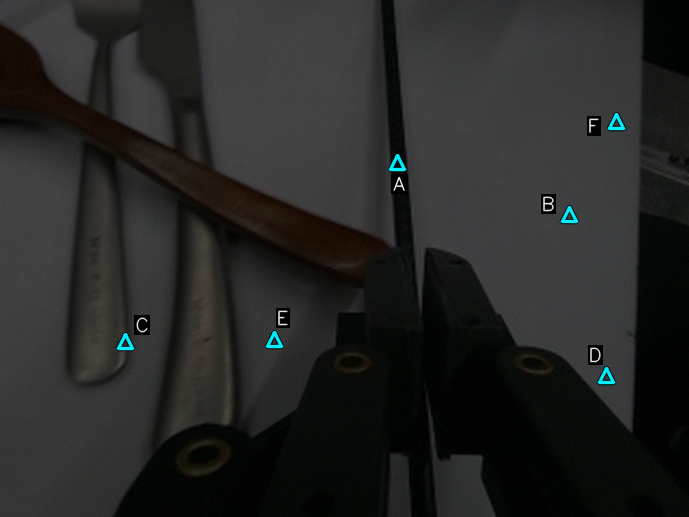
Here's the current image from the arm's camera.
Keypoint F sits 7.4 inches from the camera.
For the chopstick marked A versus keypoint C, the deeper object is the chopstick marked A.
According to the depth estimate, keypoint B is 6.2 inches from the camera.
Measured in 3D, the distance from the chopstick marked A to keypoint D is 3.6 inches.
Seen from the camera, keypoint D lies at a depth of 5.0 inches.
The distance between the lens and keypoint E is 4.8 inches.
